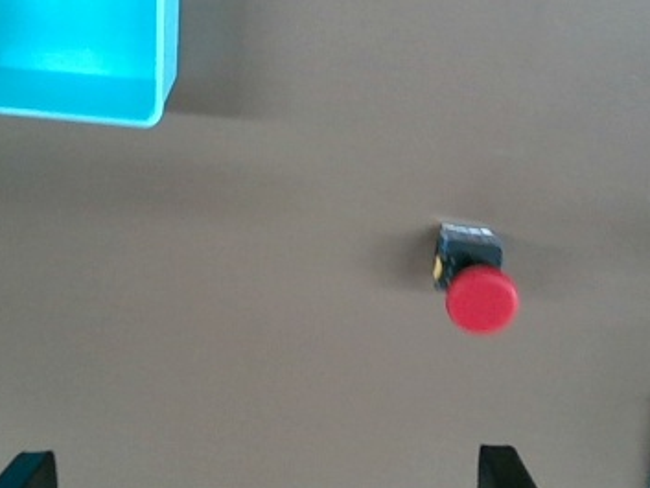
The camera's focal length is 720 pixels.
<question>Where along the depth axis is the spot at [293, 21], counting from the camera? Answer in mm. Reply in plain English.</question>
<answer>The spot at [293, 21] lies at roughly 398 mm from the camera.</answer>
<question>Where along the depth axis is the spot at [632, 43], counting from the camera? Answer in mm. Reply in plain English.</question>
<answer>The spot at [632, 43] lies at roughly 403 mm from the camera.</answer>
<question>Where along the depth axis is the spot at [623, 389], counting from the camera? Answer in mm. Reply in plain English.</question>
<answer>The spot at [623, 389] lies at roughly 493 mm from the camera.</answer>
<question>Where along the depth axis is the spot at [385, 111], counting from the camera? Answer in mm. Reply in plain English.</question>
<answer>The spot at [385, 111] lies at roughly 418 mm from the camera.</answer>
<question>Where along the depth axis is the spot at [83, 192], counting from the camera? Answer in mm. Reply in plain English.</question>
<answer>The spot at [83, 192] lies at roughly 438 mm from the camera.</answer>
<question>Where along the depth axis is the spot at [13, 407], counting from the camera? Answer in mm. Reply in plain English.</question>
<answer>The spot at [13, 407] lies at roughly 500 mm from the camera.</answer>
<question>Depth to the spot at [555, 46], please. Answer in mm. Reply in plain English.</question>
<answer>From where the picture was taken, the spot at [555, 46] is about 404 mm away.</answer>
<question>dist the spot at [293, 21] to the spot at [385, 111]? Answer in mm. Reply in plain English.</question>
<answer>The real-world distance between the spot at [293, 21] and the spot at [385, 111] is approximately 75 mm.</answer>
